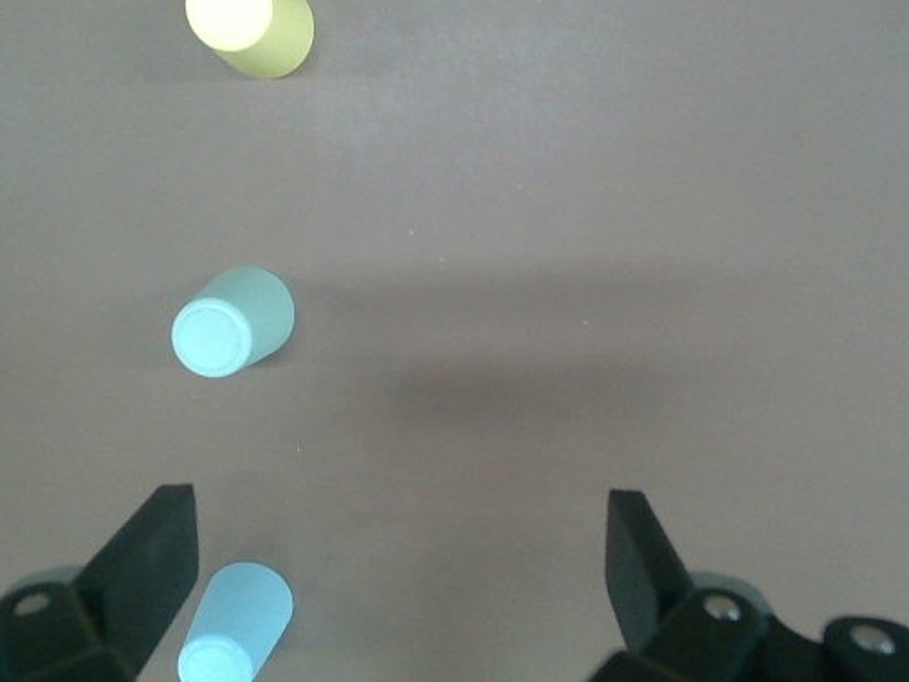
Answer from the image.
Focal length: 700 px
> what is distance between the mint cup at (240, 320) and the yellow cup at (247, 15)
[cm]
20.1 cm
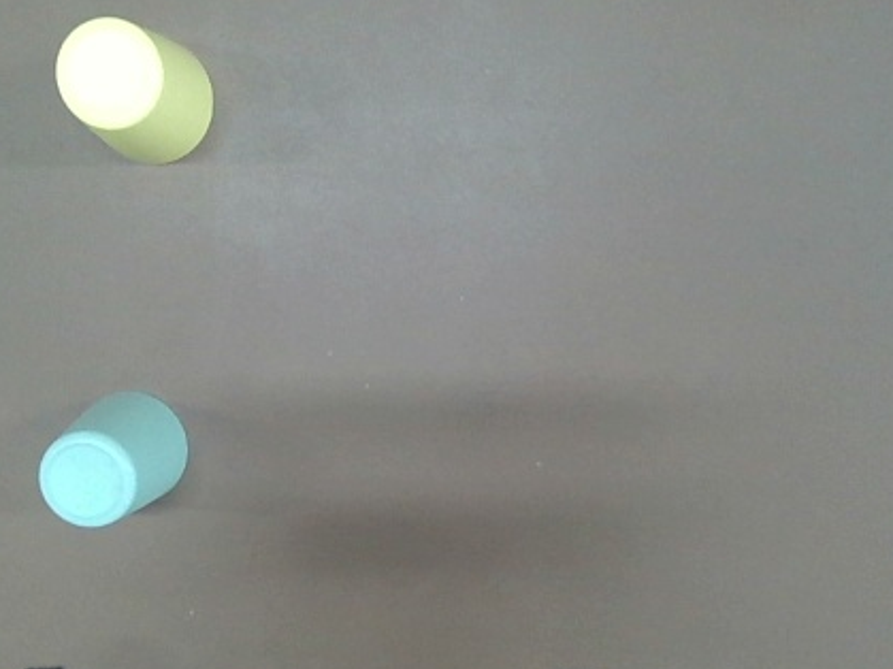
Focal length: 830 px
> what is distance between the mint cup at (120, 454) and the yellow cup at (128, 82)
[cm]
20.1 cm
